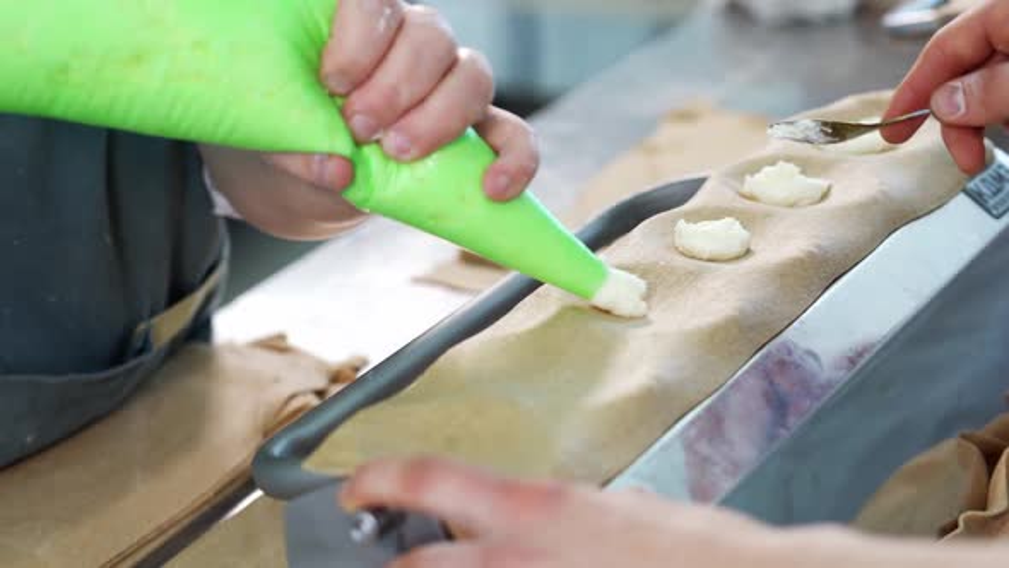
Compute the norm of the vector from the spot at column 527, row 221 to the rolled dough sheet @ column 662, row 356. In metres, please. 0.10
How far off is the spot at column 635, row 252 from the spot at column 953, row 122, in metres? 0.22
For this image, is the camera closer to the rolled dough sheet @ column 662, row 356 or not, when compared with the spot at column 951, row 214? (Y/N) Y.
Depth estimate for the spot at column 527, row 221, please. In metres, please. 0.89
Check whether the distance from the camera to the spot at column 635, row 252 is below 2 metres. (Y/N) Y.
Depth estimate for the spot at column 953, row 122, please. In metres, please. 1.05
